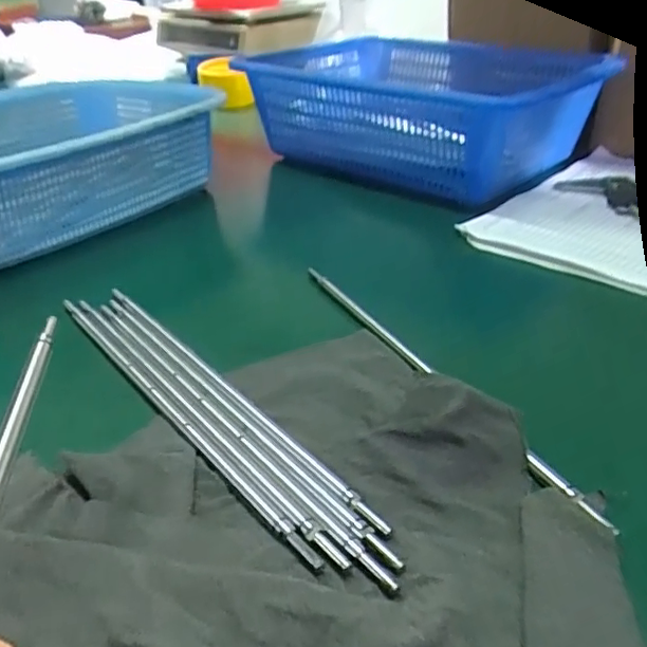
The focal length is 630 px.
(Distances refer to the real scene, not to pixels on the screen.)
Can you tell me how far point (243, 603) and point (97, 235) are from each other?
1.274 feet

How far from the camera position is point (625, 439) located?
0.634 m

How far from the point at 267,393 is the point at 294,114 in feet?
1.320

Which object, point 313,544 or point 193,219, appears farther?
point 193,219

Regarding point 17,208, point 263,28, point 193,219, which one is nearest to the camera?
point 17,208

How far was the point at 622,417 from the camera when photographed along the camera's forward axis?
2.051 ft

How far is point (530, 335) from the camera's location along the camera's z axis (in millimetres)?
577

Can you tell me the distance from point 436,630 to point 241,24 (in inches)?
39.31

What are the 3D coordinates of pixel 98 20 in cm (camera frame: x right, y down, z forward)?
(-48.4, -65.2, 134.8)

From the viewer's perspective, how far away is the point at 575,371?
0.604 meters

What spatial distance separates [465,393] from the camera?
0.975 ft

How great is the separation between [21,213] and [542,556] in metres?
0.423

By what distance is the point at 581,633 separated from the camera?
0.709 feet

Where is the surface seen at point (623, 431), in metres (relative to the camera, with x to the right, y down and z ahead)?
(0.302, 0.109, 0.631)

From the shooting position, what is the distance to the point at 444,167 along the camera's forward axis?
1.904 feet

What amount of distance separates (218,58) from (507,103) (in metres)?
0.575

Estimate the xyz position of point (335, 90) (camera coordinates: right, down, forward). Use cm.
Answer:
(1.1, -21.8, 58.7)

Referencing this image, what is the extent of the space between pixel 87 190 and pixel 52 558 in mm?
334

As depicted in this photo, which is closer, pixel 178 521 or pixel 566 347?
pixel 178 521

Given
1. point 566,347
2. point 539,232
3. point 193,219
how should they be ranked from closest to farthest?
point 539,232
point 566,347
point 193,219

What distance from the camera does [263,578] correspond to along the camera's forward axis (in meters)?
0.235

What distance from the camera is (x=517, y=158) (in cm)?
57.4

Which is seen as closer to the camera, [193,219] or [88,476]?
[88,476]
